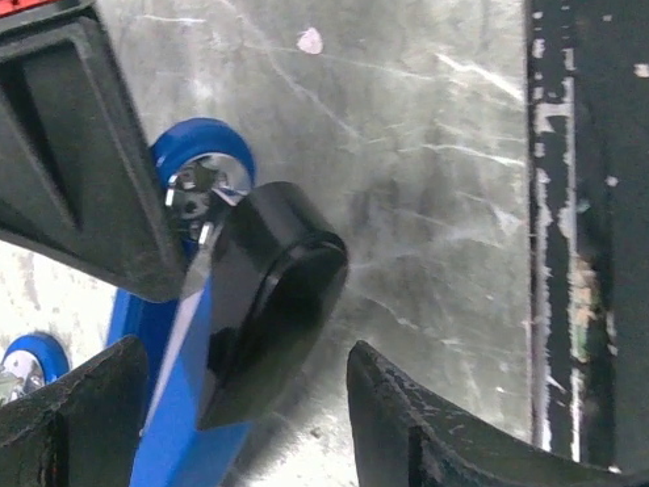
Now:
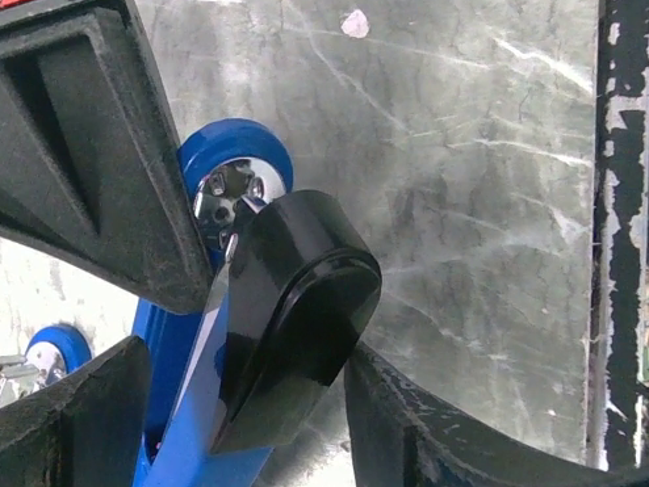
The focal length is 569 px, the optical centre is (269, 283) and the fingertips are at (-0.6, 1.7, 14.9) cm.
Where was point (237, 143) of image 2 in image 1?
[204, 140]
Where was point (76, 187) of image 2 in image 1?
[59, 184]
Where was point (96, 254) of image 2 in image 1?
[77, 248]
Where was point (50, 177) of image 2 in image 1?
[33, 176]
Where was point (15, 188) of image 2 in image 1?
out of view
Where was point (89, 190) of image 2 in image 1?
[71, 187]
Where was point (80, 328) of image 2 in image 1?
[56, 336]
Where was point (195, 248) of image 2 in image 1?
[170, 239]
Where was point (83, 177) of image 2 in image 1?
[65, 175]
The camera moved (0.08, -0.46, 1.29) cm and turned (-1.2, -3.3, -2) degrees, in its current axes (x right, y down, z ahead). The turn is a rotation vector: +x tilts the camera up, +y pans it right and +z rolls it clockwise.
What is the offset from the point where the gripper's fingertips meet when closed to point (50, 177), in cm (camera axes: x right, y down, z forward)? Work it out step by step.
In image 1: (33, 176)
Lens distortion: small
Without the rotation = (33, 176) rotated by (1.2, 3.3, 2) degrees = (74, 159)
Disparity in x = 74 - 50 = 24 px
Pixels from centre = 74 - 269 = -195 px
Depth = (focal length × move right - pixels from centre × move ahead) / disparity = (569 × 0.08 - (-195) × 1.29) / 24 = (45.52 - (-251.55)) / 24 = 297.07 / 24 = 12.4 cm
Right of the camera = (x - centre x) × depth / focal length = (50 - 269) × 12.4 / 569 = -4.8 cm
Down from the camera = (y - centre y) × depth / focal length = (177 - 283) × 12.4 / 569 = -2.3 cm
Offset = (right, down, depth) - fingertips = (-4.8, -2.3, 12.4) - (-0.6, 1.7, 14.9) = (-4.2, -4.0, -2.5) cm
Is that point where the fingertips would close? no
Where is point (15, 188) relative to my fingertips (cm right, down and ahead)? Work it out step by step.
In image 1: out of view, so can't triangulate
Estimated depth ≈ 13.5 cm
Right of the camera = (x - centre x) × depth / focal length = (15 - 269) × 13.5 / 569 = -6.0 cm
Down from the camera = (y - centre y) × depth / focal length = (188 - 283) × 13.5 / 569 = -2.3 cm
Offset = (right, down, depth) - fingertips = (-6.0, -2.3, 13.5) - (-0.6, 1.7, 14.9) = (-5.4, -4.0, -1.4) cm
Is that point where the fingertips would close? no
